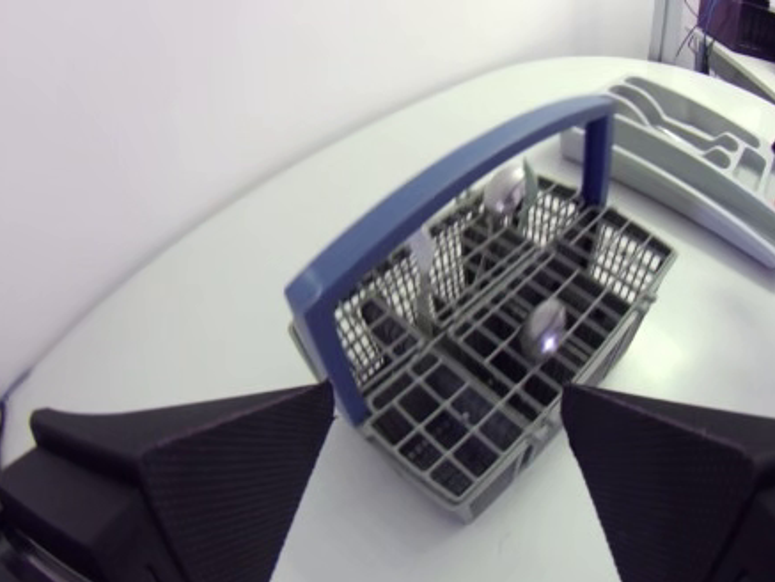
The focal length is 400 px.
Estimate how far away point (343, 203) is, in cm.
49.6
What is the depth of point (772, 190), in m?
0.446
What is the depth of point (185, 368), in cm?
35.6
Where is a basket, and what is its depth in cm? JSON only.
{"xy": [499, 338], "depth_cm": 22.2}
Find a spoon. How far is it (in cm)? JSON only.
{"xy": [543, 323], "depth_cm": 20.2}
